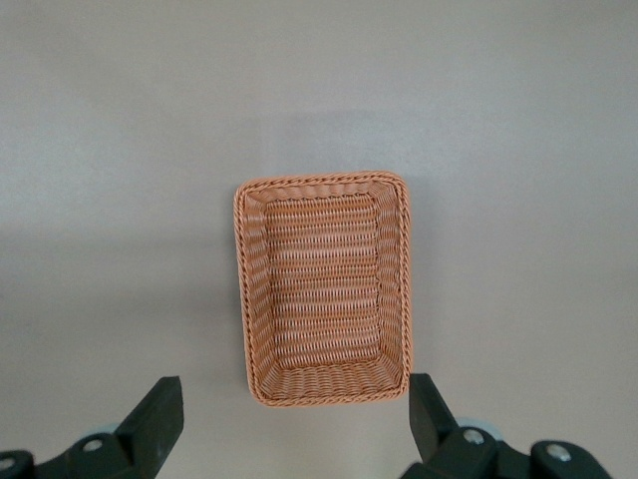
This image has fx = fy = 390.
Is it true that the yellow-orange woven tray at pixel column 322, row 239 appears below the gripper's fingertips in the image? No.
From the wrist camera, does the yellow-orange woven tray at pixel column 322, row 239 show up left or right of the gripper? Right, as far as I can tell.
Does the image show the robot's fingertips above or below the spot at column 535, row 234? In the image, the robot's fingertips are below the spot at column 535, row 234.
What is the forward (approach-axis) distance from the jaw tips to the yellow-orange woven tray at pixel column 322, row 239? 44.0 cm along the approach axis.
